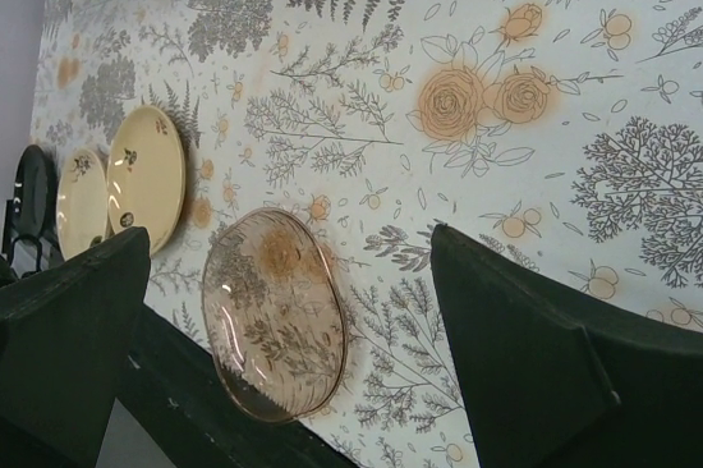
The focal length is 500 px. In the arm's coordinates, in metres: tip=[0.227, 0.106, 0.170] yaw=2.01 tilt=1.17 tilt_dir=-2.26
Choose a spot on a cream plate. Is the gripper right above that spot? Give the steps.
Cream plate: pixel (147, 166)
Going straight down, the gripper lands at: (507, 232)
Gap right in the image ≈ -0.368 m
Gap up in the image ≈ 0.065 m
Image right, in the arm's axes = (cos(yaw), sin(yaw)) = (cos(2.01), sin(2.01)) = (-0.425, 0.905)
Image up, in the arm's axes = (-sin(yaw), cos(yaw)) = (-0.905, -0.425)
Move = gap right * image right + gap up * image up = -0.368 * (-0.425, 0.905) + 0.065 * (-0.905, -0.425) = (0.098, -0.361) m
New position = tip + move = (0.227, 0.106) + (0.098, -0.361) = (0.325, -0.255) m
Distance to move = sqrt(0.098^2 + (-0.361)^2) = 0.374 m
Lined up (within 0.02 m)? 0.374 >= 0.02, so no
